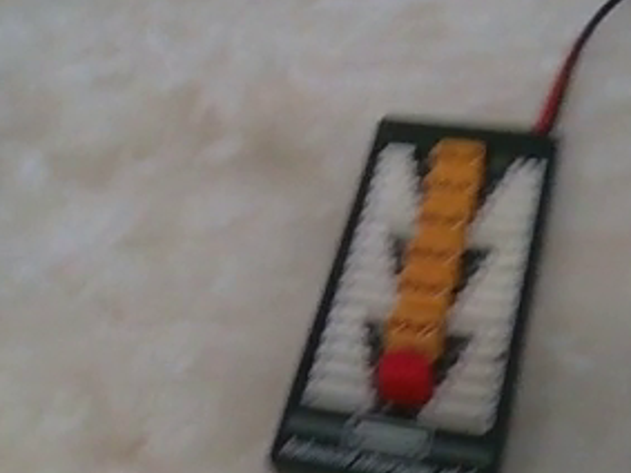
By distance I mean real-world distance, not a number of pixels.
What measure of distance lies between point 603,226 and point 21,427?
0.696 ft

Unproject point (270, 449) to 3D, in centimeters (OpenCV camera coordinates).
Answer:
(-1.3, 6.3, 25.6)

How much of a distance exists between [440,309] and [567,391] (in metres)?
0.05

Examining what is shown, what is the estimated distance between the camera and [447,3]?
393 millimetres

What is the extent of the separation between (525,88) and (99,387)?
0.20m

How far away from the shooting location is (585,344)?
10.97 inches

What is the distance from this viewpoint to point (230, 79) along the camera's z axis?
0.39m

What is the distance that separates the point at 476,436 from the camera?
0.807ft

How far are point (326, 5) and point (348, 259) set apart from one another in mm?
157

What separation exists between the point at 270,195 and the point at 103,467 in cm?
12.0

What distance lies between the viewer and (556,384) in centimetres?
27.1

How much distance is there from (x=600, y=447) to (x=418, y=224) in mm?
92

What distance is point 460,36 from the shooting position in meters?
0.38

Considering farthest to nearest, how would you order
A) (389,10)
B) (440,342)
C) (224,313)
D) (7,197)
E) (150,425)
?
(389,10), (7,197), (224,313), (150,425), (440,342)

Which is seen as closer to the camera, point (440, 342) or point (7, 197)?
point (440, 342)

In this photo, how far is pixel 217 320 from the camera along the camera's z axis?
31.0cm

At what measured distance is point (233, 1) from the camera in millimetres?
418

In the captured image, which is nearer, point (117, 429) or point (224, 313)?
point (117, 429)

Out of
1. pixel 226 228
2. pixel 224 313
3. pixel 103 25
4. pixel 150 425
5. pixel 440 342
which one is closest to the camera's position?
pixel 440 342

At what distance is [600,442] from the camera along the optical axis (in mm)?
257

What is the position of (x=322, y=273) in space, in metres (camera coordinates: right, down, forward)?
(0.003, 0.014, 0.314)

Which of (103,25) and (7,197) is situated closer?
(7,197)

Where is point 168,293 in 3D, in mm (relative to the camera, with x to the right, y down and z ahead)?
(-53, 21, 321)
